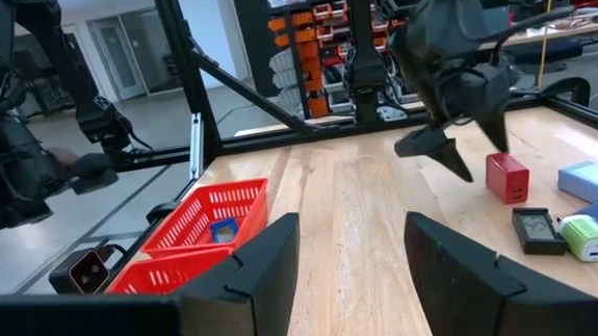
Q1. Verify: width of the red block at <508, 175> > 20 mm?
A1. yes

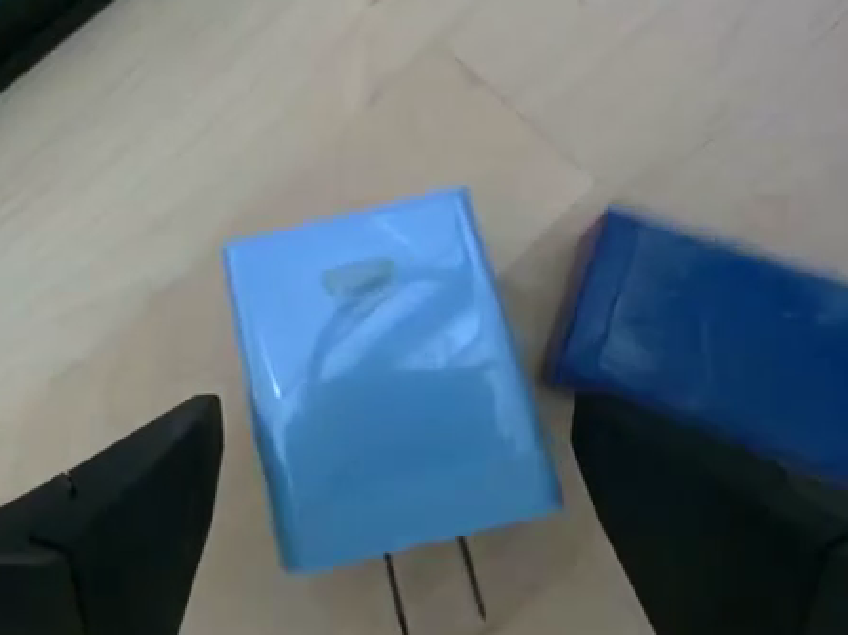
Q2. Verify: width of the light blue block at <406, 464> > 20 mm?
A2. yes

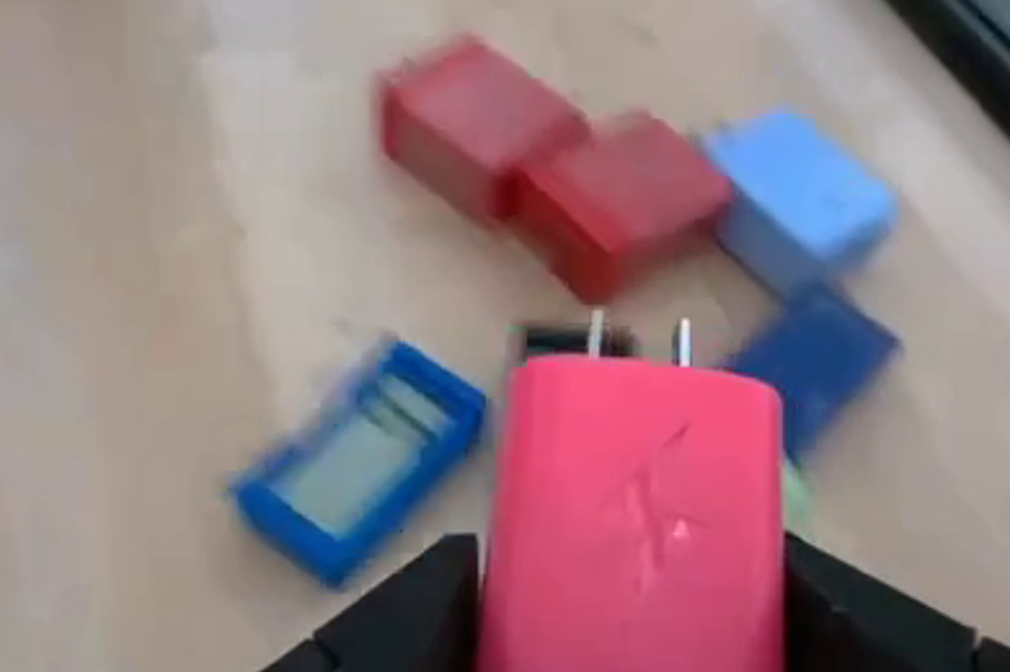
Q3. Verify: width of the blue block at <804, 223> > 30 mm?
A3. yes

